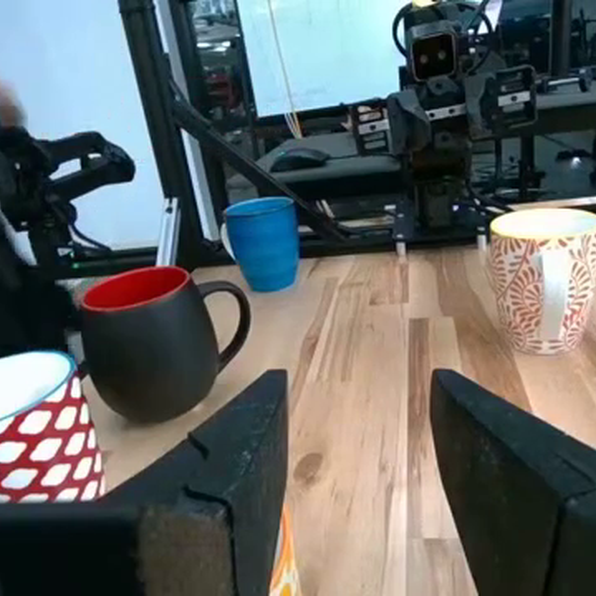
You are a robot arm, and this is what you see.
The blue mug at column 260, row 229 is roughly 9.4 centimeters across.
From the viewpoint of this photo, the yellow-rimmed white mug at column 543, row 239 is 40.1 centimeters away.
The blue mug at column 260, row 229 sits 64.8 centimeters from the camera.
